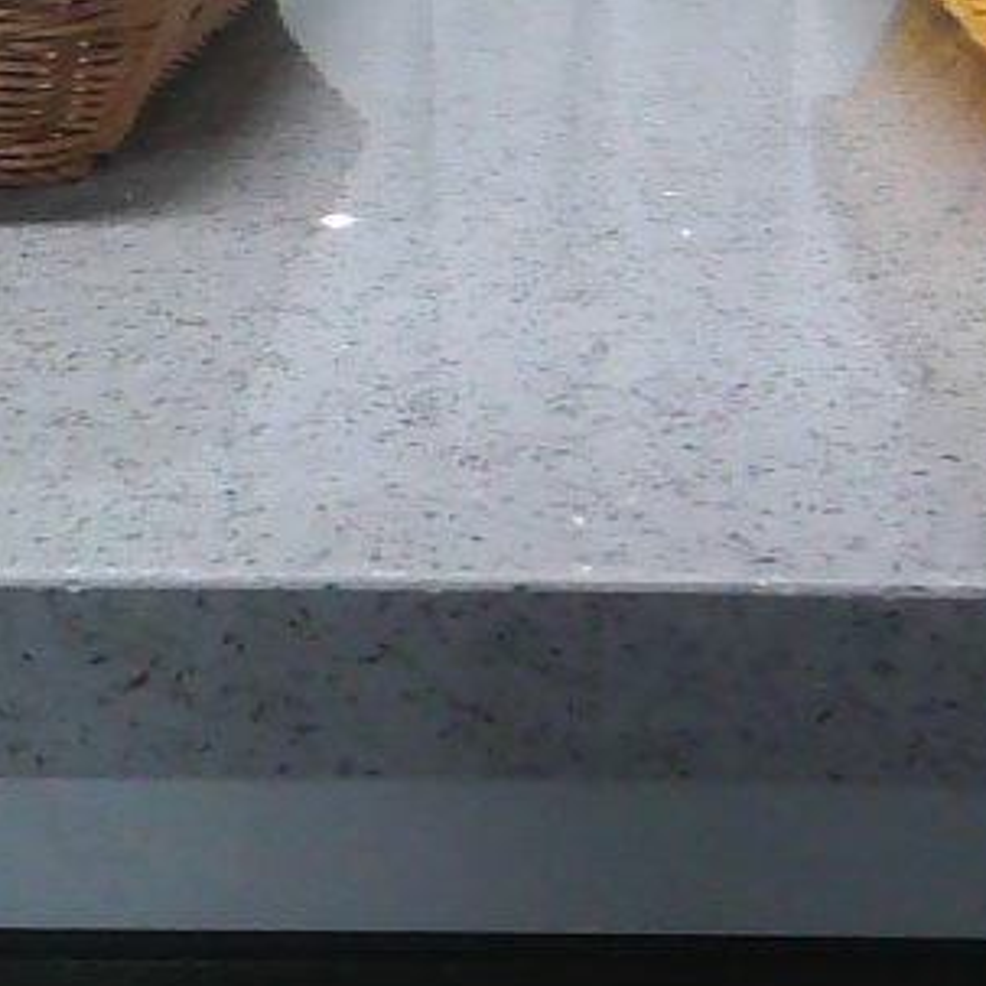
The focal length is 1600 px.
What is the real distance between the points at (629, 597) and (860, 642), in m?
0.04
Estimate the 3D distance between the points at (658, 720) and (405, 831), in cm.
6.3
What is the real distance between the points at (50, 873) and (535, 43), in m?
0.62
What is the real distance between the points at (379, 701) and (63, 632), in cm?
5.1
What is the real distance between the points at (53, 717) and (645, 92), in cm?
64.8
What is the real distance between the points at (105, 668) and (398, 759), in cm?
4.9
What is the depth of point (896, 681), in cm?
25.5
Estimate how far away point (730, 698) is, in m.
0.26
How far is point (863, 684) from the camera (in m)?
0.26
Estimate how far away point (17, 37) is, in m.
0.37
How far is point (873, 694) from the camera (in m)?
0.26
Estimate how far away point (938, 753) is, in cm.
26.1
